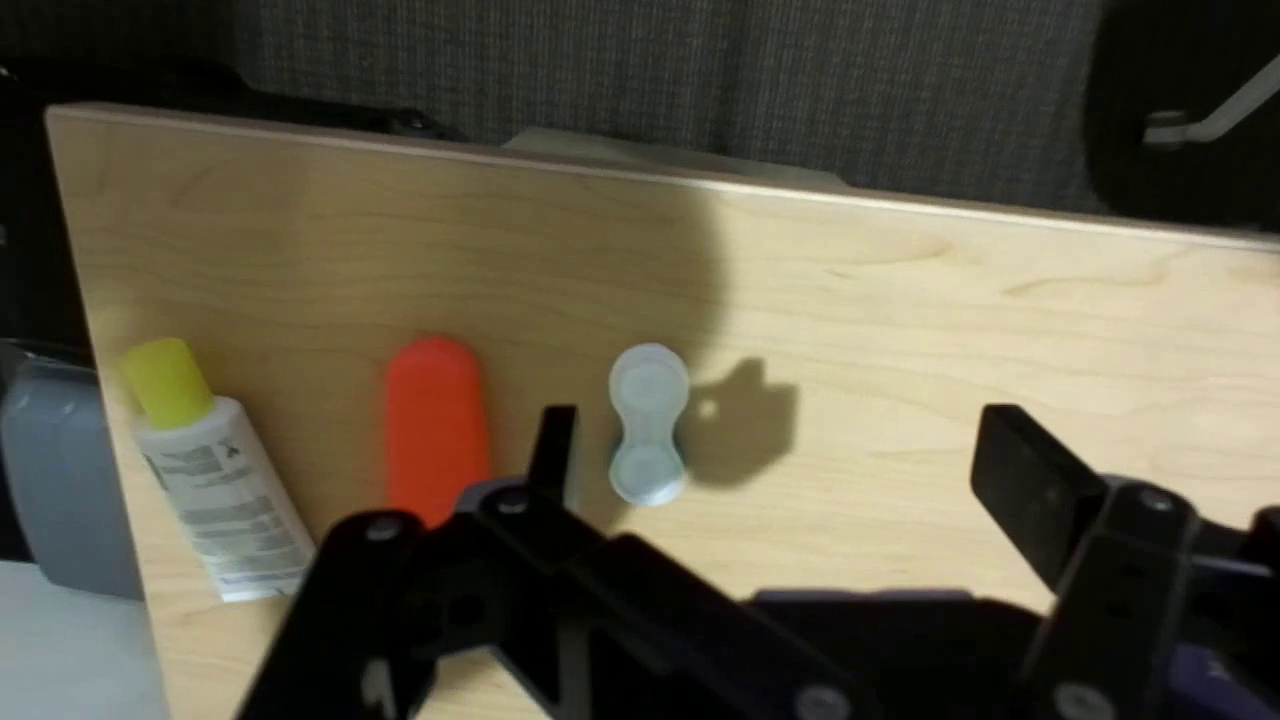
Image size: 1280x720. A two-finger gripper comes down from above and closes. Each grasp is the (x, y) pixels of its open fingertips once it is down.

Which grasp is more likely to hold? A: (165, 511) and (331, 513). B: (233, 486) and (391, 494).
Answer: A

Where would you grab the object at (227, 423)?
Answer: [[104, 437], [313, 415]]

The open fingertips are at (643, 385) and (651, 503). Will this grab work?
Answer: No

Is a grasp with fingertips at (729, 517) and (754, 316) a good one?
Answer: No

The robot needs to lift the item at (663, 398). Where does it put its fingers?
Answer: [[587, 417], [710, 417]]

